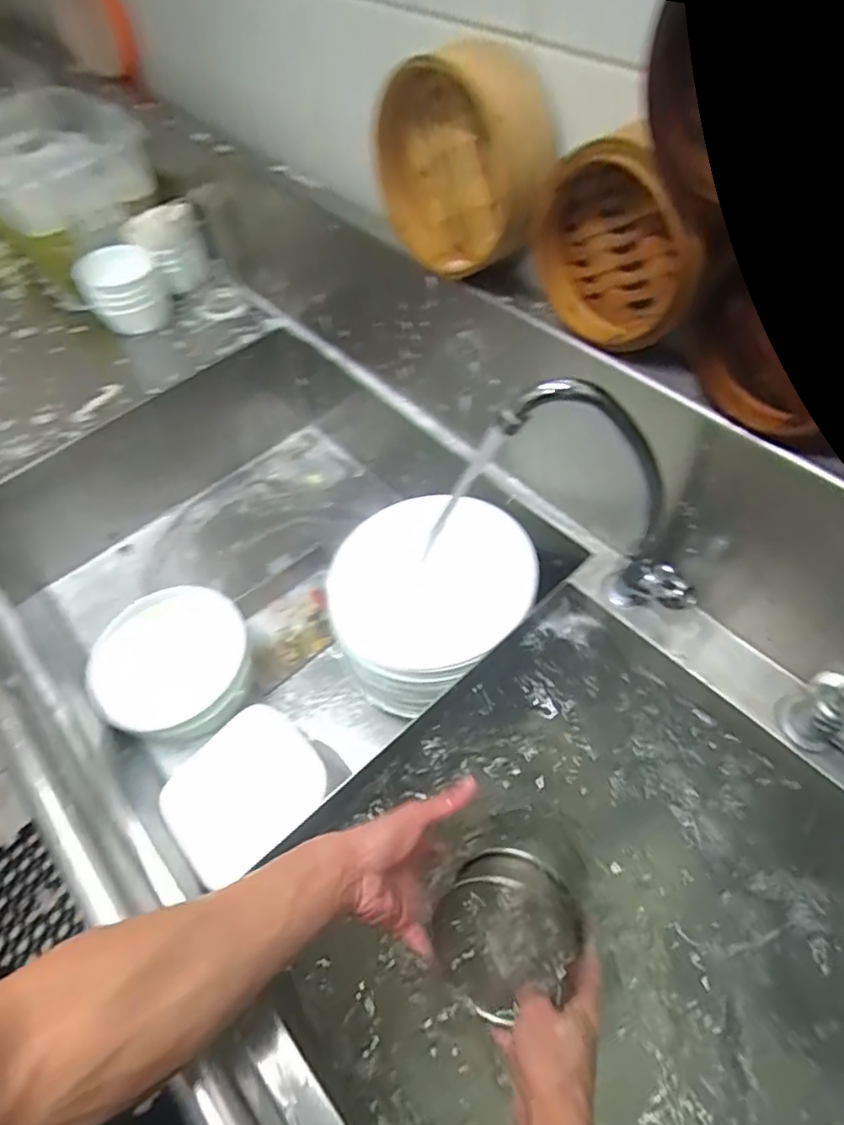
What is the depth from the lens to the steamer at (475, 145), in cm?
53.6
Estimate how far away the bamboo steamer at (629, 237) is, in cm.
45.5
